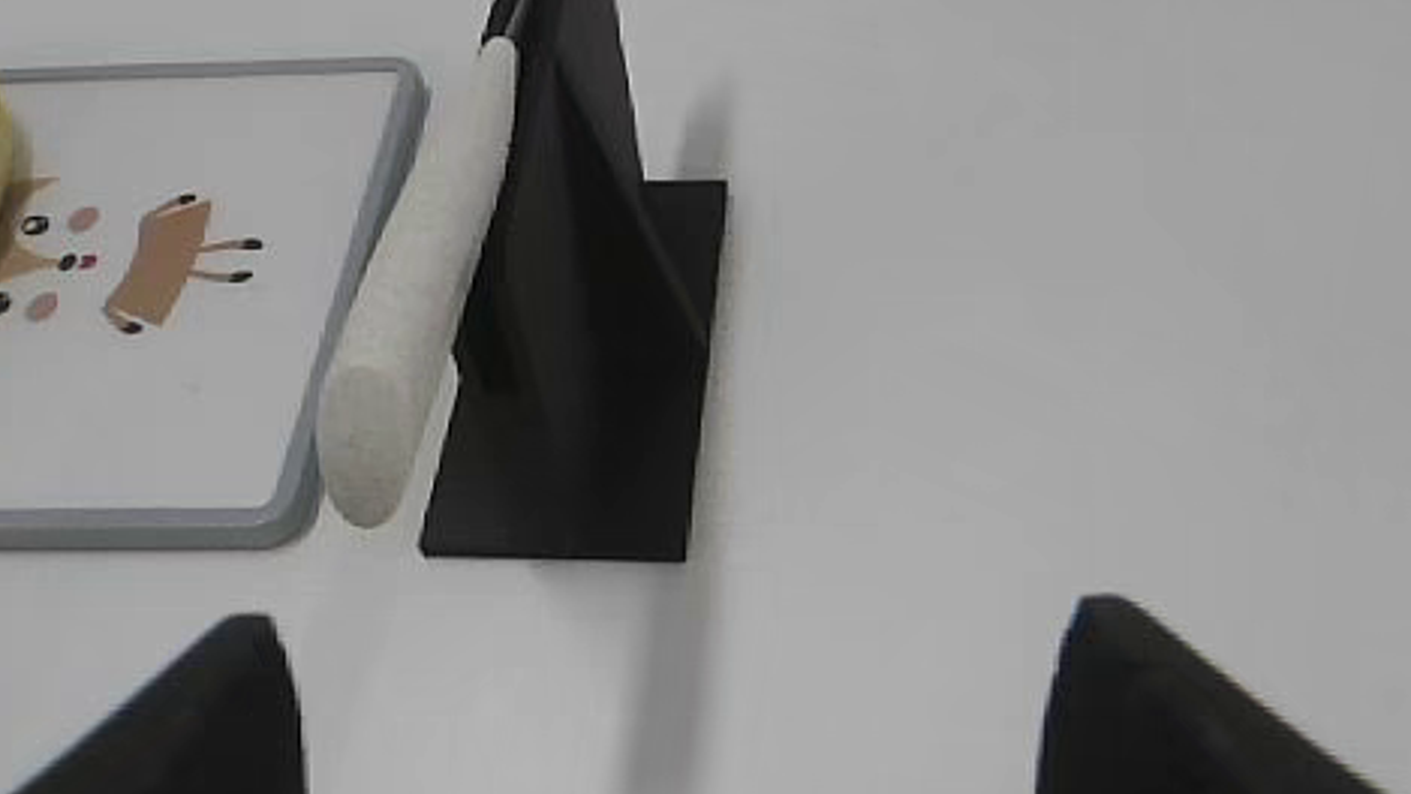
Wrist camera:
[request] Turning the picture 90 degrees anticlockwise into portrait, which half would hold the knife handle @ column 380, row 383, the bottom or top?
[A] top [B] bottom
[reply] [B]
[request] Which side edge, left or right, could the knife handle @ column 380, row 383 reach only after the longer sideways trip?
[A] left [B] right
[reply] [B]
